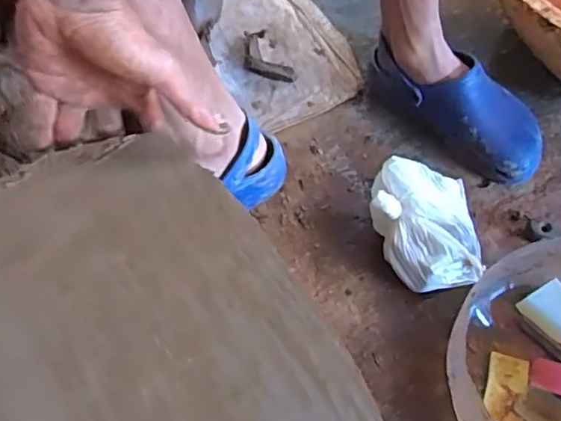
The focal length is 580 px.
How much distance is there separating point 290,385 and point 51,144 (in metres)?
0.287

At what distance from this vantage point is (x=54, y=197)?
46.7 centimetres

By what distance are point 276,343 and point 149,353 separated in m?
0.085

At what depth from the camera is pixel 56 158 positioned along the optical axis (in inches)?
19.01

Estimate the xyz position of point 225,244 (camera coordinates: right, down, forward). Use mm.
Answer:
(-38, 26, 442)

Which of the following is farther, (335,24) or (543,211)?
(335,24)

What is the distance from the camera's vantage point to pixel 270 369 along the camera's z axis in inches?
15.37

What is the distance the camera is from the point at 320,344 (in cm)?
39.9

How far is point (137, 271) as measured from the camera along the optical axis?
0.431 metres

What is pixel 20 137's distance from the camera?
0.720m

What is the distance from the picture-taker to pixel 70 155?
1.591 feet

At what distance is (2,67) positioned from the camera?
2.289ft

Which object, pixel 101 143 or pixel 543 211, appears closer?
pixel 101 143

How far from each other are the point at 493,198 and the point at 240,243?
397mm

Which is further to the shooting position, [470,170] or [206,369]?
[470,170]

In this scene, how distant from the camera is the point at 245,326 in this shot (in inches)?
16.03

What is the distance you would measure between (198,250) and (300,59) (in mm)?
475

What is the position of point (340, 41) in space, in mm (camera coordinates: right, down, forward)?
(91, -240, 852)

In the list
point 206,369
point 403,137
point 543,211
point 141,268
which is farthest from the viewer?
point 403,137

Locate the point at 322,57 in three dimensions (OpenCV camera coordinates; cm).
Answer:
(6.4, -21.4, 83.9)

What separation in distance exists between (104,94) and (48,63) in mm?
45

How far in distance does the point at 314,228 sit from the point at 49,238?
0.323 m

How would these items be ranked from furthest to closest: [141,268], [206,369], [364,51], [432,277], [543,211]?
[364,51] > [543,211] > [432,277] > [141,268] > [206,369]
